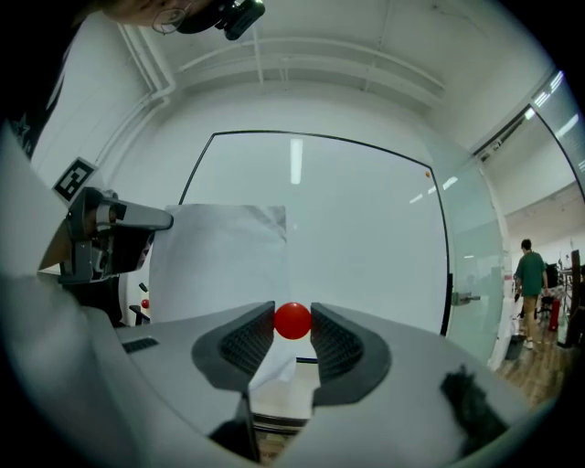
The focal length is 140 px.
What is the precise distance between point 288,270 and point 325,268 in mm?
116

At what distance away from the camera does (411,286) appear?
15.65 inches

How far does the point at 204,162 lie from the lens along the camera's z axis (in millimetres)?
511

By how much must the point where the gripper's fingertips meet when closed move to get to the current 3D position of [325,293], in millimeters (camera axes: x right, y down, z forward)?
(105, 130, 290)

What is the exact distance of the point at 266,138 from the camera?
1.769ft

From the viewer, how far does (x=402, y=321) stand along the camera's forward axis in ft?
1.212

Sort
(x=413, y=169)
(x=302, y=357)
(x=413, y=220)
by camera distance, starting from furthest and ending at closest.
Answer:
(x=413, y=169) > (x=413, y=220) > (x=302, y=357)

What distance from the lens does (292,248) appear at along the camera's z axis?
16.83 inches

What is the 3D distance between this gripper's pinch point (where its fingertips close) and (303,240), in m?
0.330

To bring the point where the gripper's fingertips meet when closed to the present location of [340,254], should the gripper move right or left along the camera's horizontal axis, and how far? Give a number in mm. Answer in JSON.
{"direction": "right", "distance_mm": 155}

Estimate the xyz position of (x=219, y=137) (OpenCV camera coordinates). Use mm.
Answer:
(-364, -475, 547)

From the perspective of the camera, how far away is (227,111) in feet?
2.068

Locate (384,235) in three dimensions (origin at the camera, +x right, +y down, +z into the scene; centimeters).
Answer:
(32.2, 0.5, 44.0)

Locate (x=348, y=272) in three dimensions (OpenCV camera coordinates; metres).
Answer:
(0.173, 0.123, 0.411)

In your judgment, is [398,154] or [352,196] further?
[398,154]

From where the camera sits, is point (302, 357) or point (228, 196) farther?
point (228, 196)

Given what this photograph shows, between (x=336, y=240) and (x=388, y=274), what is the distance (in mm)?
219

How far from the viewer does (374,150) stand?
0.536m

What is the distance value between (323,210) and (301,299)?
0.295m

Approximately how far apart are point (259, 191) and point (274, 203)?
0.076m

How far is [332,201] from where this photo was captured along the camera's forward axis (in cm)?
46.6

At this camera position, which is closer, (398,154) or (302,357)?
(302,357)

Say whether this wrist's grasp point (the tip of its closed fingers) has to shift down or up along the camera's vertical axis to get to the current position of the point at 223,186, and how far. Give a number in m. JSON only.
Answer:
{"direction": "up", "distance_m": 0.234}

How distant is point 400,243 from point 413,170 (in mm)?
413

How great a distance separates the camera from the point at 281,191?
0.473m

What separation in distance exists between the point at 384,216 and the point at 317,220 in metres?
0.259

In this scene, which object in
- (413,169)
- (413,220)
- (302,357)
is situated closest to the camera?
(302,357)
